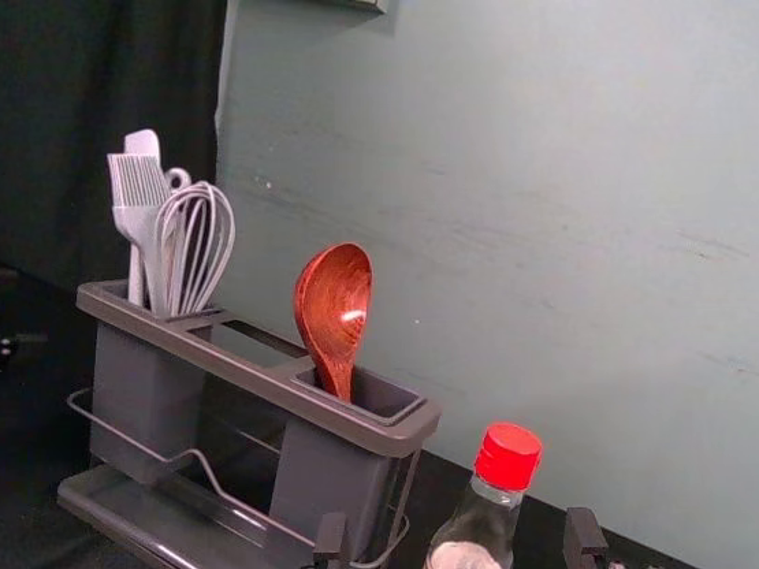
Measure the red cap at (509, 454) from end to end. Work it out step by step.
Physical size ≈ 3.3 cm
Endpoints: (499, 487), (519, 426)
Size in pixels = √((519 - 499)² + (487 - 426)²) = 64 px
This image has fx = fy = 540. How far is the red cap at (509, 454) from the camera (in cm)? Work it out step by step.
Depth = focal length · physical size / size in pixels = 540 · 3.3 / 64 = 27.8 cm
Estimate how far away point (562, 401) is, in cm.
82.4
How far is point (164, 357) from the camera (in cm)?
33.2
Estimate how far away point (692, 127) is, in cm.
69.0
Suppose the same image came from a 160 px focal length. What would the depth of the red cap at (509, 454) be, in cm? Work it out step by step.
Depth = focal length · physical size / size in pixels = 160 · 3.3 / 64 = 8.2 cm
